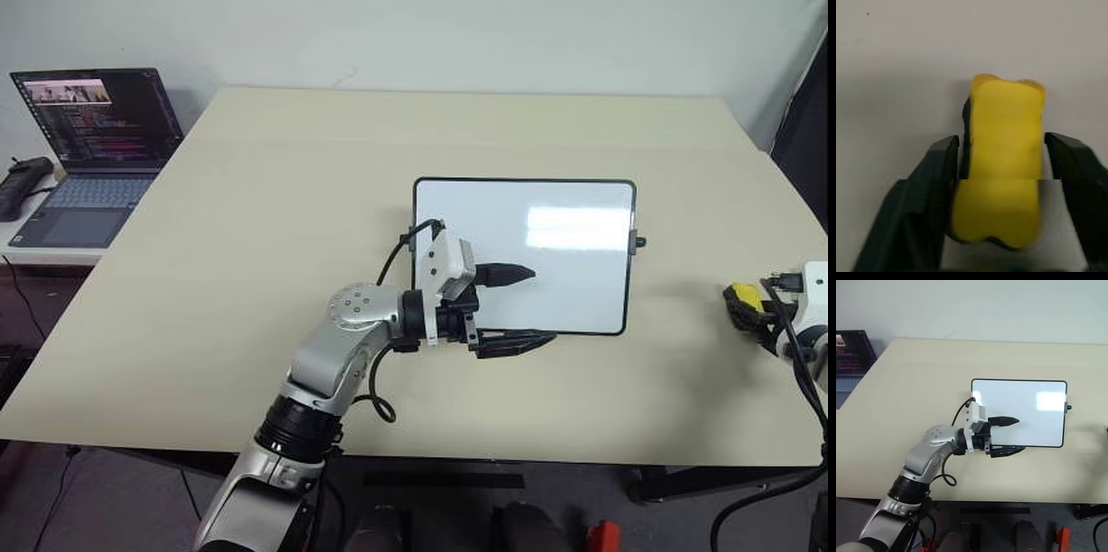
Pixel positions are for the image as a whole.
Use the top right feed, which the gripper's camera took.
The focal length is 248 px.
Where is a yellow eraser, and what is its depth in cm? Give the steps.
Position in the image: (1001, 172)
Opposite edges: (992, 241), (1014, 81)
Size in pixels = √((1014 - 992)² + (241 - 81)²) = 162 px
True size ≈ 6.5 cm
Distance = focal length × true size / size in pixels = 248 × 6.5 / 162 = 10.0 cm
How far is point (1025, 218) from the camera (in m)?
0.088
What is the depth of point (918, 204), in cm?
6.5
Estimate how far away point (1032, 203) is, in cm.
9.1
